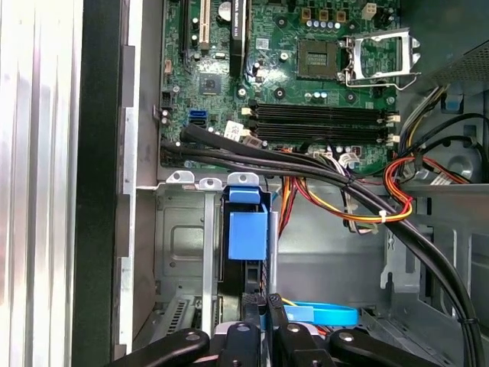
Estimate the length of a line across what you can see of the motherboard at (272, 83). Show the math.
Actual span ≈ 23.6 cm
Opposite edges: (161, 82), (391, 86)
Span in pixels = √((391 − 161)² + (86 − 82)²) = 230 px
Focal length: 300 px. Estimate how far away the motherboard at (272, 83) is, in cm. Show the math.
Distance = focal length × actual span / span in pixels = 300 × 23.6 / 230 = 30.8 cm
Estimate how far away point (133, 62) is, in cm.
15.4
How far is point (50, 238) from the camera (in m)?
0.314
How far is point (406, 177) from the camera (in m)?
0.297
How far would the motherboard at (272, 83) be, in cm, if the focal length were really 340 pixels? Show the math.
Distance = focal length × actual span / span in pixels = 340 × 23.6 / 230 = 34.9 cm
